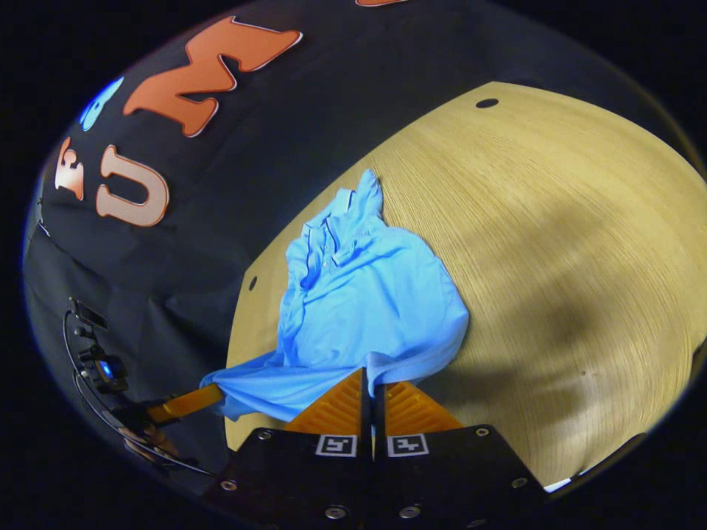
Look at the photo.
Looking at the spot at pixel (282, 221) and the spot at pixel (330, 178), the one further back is the spot at pixel (282, 221).
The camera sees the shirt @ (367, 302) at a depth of 28 centimetres.
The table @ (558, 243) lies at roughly 14 centimetres from the camera.
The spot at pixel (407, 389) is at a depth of 11 centimetres.
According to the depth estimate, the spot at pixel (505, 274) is 17 centimetres from the camera.
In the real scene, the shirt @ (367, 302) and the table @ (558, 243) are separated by 22 centimetres, point to point.
